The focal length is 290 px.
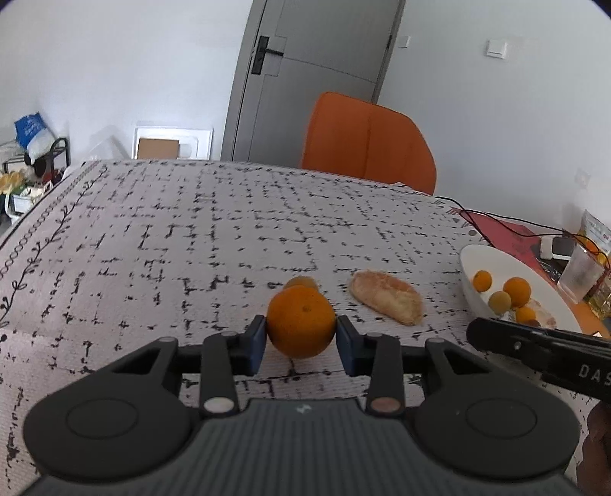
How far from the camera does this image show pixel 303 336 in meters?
0.13

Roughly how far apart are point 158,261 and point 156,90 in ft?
4.98

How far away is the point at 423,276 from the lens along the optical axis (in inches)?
11.53

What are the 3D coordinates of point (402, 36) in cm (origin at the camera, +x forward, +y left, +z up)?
(126.9, -60.2, 132.8)

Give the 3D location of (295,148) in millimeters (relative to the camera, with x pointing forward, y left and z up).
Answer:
(1652, 48, 647)

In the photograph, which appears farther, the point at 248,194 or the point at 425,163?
the point at 425,163

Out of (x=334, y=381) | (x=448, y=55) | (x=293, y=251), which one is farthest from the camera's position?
(x=448, y=55)

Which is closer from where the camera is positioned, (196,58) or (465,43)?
(465,43)

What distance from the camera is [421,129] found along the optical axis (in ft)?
4.09

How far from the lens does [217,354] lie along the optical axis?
8.5 centimetres

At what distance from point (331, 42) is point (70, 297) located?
5.688ft

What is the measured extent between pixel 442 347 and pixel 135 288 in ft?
0.64

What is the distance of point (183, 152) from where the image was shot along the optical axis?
145.4 cm

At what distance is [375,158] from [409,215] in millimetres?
441

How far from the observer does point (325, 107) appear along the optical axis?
0.66m

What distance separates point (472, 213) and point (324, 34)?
4.445 ft

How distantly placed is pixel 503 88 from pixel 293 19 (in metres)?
1.14

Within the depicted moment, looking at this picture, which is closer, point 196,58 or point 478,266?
point 478,266

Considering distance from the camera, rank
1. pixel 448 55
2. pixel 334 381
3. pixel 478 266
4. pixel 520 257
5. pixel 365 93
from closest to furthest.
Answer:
1. pixel 334 381
2. pixel 478 266
3. pixel 520 257
4. pixel 448 55
5. pixel 365 93

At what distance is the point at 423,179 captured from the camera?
0.81 metres

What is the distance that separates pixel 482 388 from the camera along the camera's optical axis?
57mm

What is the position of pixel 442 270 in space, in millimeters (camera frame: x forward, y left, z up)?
(317, -170, -19)

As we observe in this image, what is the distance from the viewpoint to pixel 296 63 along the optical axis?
1.34 metres
